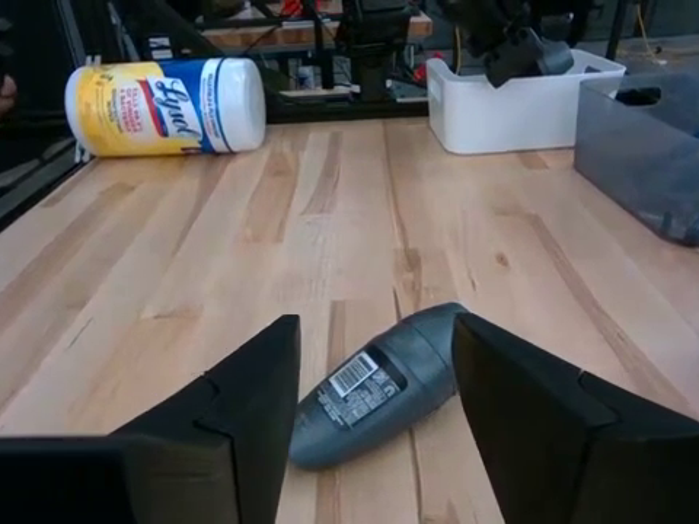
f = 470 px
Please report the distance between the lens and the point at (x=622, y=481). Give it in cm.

5.5 cm or so.

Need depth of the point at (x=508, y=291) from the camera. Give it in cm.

The depth is 32.5 cm.

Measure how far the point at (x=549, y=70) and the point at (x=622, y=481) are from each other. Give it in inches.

About 20.2 in.

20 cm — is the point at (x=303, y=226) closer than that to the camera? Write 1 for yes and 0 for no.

0

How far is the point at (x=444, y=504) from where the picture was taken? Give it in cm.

About 20.5 cm.

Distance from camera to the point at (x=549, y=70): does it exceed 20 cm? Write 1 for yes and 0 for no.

1

